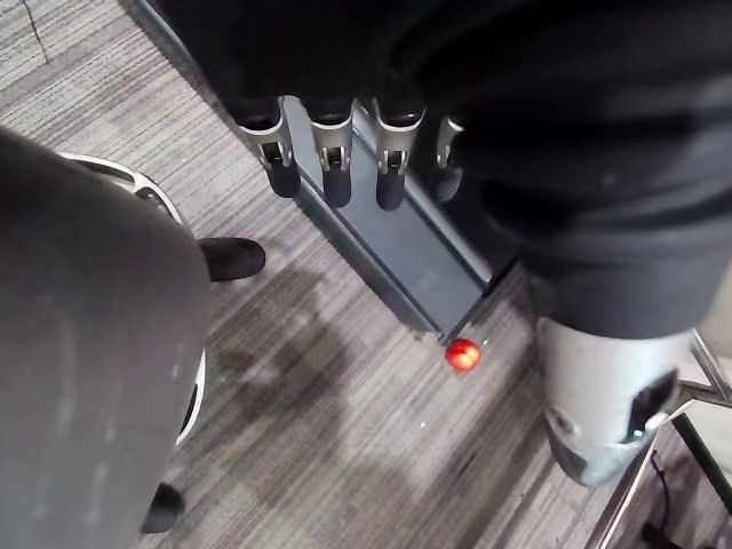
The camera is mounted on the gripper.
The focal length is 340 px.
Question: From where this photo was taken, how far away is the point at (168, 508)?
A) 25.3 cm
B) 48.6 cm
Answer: B

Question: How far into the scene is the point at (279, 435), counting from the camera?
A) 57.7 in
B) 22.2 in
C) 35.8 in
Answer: B

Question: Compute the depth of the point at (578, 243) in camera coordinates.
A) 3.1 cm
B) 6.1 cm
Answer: B

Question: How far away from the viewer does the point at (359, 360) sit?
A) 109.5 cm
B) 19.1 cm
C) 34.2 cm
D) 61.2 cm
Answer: D

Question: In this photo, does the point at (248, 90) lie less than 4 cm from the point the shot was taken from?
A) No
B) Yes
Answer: A

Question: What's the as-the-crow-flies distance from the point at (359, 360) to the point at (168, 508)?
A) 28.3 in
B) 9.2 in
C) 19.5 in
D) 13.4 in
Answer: D

